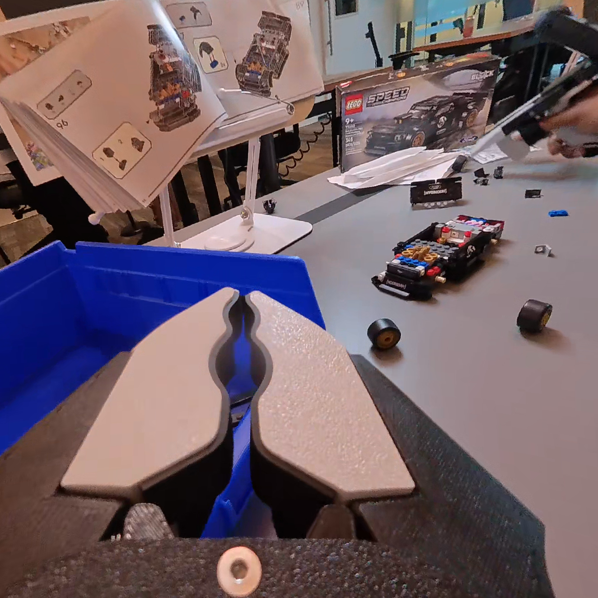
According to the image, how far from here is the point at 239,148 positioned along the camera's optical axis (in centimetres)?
231.8

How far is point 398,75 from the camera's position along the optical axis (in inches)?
27.16

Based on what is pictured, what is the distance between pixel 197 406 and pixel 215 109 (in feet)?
1.162

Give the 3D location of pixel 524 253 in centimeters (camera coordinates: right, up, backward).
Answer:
(22.8, 4.4, -42.1)

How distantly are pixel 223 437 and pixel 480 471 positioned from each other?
0.048 m

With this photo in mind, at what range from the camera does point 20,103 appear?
0.944 ft

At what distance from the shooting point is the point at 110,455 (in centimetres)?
6.2

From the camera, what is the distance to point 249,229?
574mm

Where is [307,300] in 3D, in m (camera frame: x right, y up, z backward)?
(0.004, -0.002, -0.261)

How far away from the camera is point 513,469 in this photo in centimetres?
22.1

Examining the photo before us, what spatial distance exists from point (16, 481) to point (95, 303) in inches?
14.08

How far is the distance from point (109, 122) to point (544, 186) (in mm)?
560

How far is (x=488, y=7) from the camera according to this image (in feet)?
18.349

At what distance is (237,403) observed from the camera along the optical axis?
0.894ft

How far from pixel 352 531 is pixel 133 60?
1.322 ft

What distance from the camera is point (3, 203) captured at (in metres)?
2.119

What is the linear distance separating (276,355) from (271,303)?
0.086ft

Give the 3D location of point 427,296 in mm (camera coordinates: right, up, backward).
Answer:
(119, 0, -372)
